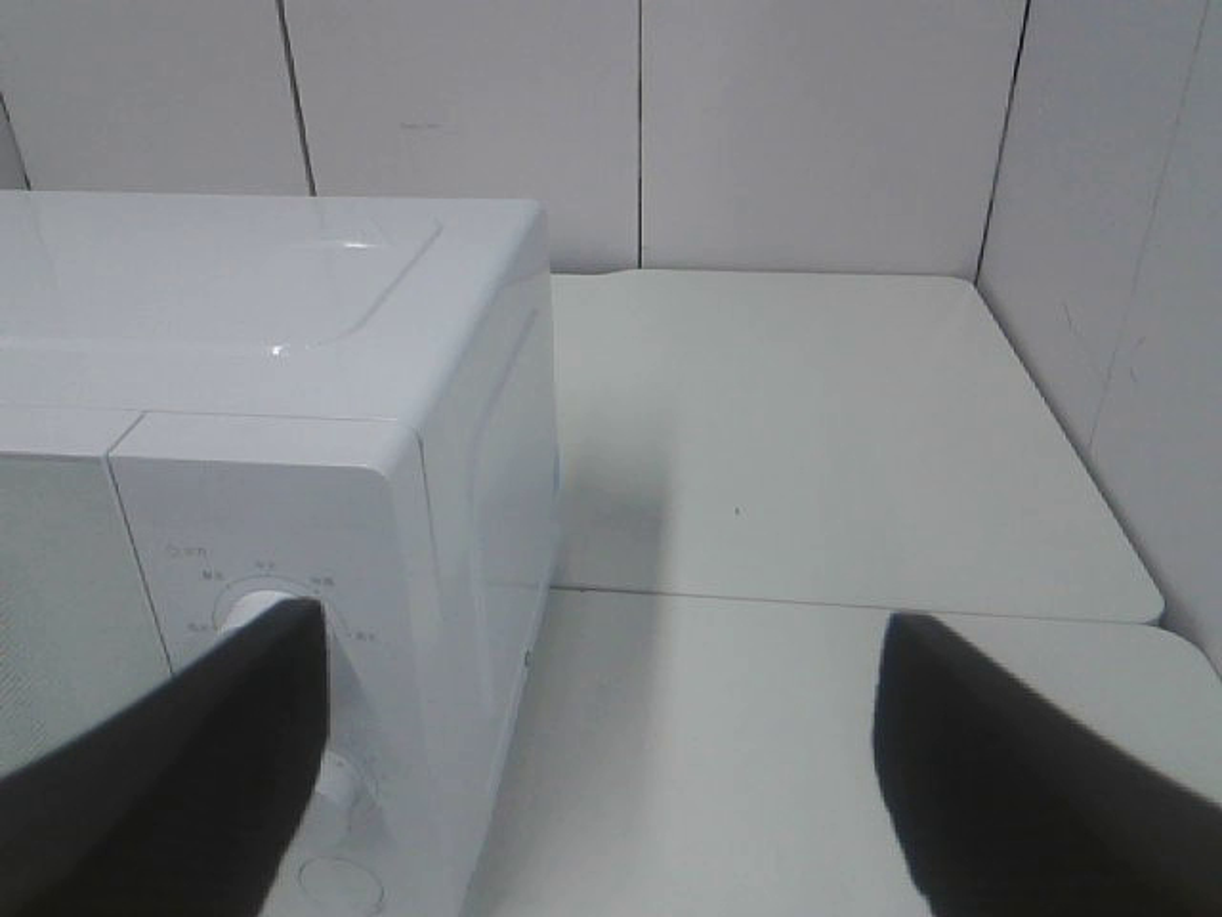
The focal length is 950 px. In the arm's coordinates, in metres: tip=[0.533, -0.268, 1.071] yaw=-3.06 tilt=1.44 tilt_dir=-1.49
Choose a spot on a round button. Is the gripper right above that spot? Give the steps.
Round button: at (340, 887)
Spot straight below the gripper: below the picture
Gap right in the picture: about -0.105 m
Gap up in the picture: about 0.169 m
Picture right, in the arm's axes = (cos(yaw), sin(yaw)) = (cos(-3.06), sin(-3.06)) = (-0.997, -0.082)
Picture up, in the arm's axes = (-sin(yaw), cos(yaw)) = (0.082, -0.997)
Move = gap right * picture right + gap up * picture up = -0.105 * (-0.997, -0.082) + 0.169 * (0.082, -0.997) = (0.119, -0.160) m
New position = tip + move = (0.533, -0.268) + (0.119, -0.160) = (0.652, -0.428) m
Length of the move = sqrt(0.119^2 + (-0.160)^2) = 0.199 m
Lined up (within 0.02 m)? 0.199 >= 0.02, so no
